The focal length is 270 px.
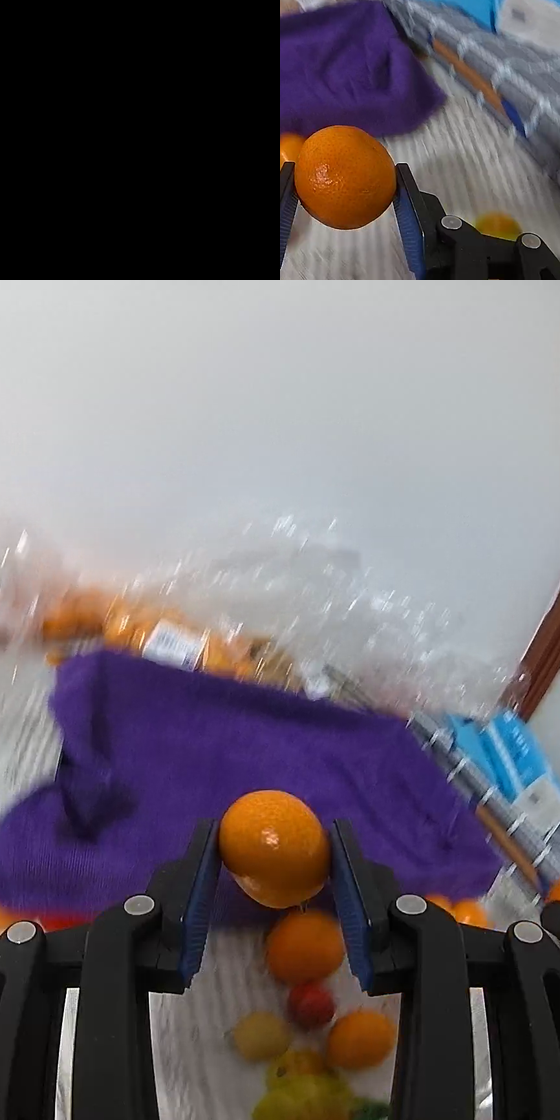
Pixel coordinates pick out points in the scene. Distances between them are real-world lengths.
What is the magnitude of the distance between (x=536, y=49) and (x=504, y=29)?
0.136ft

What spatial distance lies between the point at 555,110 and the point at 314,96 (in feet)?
0.673

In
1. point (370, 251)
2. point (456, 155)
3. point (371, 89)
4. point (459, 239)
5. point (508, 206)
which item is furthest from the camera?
point (371, 89)

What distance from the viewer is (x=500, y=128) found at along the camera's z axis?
0.723ft

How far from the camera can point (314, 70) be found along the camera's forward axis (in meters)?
0.264

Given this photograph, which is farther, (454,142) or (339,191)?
(454,142)

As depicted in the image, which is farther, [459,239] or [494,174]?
[494,174]

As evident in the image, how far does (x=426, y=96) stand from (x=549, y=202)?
13.0 cm

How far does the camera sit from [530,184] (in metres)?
0.187

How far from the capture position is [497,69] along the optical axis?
0.656ft

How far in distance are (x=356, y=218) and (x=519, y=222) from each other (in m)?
0.121

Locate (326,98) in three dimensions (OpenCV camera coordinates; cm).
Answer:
(-8.4, -3.7, 23.6)

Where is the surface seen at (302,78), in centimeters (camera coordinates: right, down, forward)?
(-11.9, -6.3, 25.8)

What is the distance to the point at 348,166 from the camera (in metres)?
0.091

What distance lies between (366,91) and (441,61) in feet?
0.266

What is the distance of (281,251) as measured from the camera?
6.9 cm

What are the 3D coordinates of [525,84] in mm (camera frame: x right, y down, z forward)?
(78, -36, 186)

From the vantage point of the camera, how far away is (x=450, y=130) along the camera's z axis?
0.221 m

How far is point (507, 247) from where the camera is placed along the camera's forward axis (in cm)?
7.8

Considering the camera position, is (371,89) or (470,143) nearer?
(470,143)

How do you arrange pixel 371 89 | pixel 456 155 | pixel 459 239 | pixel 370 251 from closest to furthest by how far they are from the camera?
pixel 459 239 < pixel 370 251 < pixel 456 155 < pixel 371 89

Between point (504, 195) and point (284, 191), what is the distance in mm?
145

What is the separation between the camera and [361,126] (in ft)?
0.648
